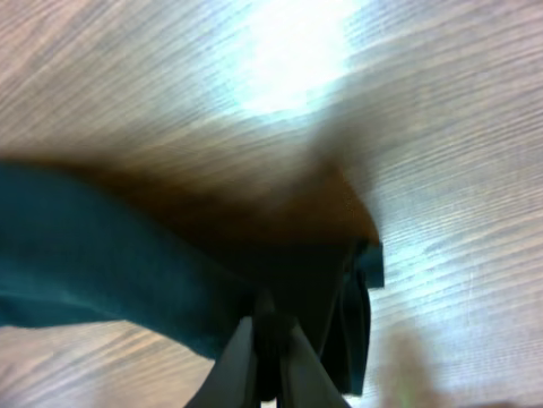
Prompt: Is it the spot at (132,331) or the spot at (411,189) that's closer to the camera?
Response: Going with the spot at (411,189).

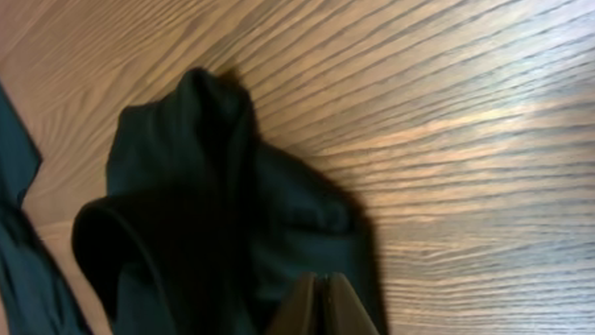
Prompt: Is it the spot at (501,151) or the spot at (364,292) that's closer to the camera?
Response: Going with the spot at (501,151).

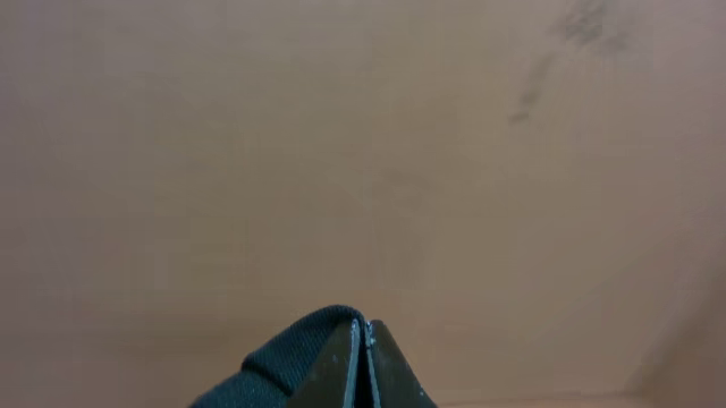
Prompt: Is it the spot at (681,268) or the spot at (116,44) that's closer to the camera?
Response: Going with the spot at (116,44).

